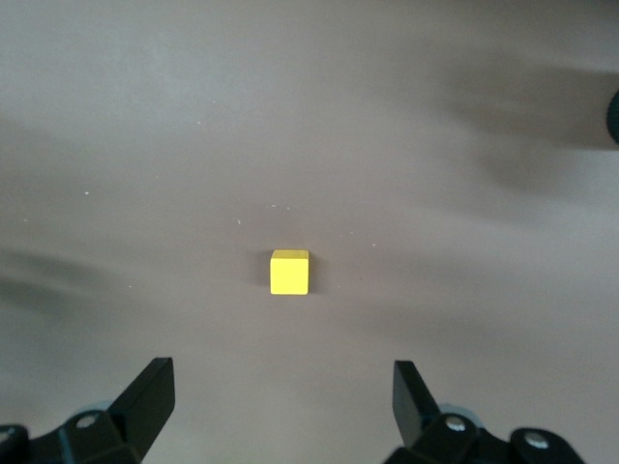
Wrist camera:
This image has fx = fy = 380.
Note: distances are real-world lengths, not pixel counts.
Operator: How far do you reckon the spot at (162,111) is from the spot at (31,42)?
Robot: ~0.188 meters
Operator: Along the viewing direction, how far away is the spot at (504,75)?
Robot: 0.481 meters or so.
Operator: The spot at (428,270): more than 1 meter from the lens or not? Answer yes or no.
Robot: no
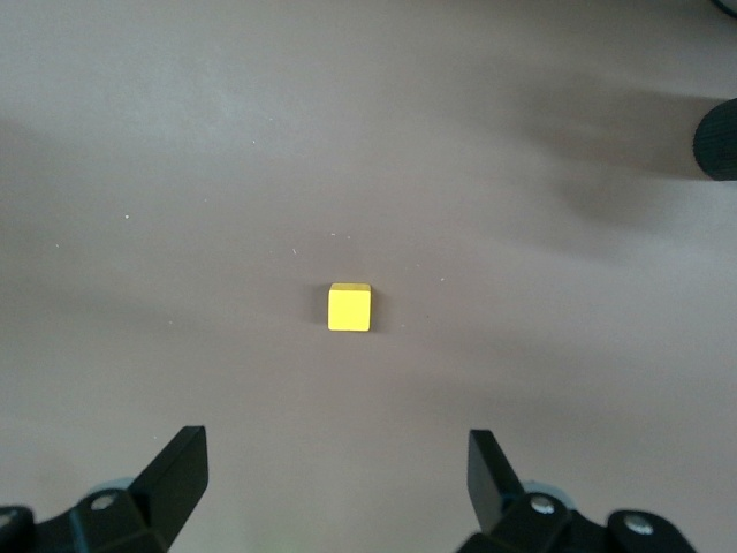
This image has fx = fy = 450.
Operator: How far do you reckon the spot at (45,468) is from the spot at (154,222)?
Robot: ~0.396 meters
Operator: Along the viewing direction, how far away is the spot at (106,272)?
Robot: 0.582 meters or so.
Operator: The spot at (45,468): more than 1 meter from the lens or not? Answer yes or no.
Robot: no
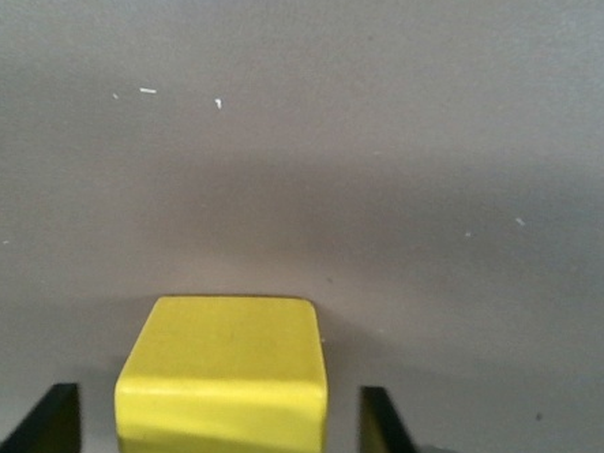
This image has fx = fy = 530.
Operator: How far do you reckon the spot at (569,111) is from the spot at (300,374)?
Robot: ~0.104 meters
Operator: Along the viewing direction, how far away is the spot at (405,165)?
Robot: 0.155 meters or so.
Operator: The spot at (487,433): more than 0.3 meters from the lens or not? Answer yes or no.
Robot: no
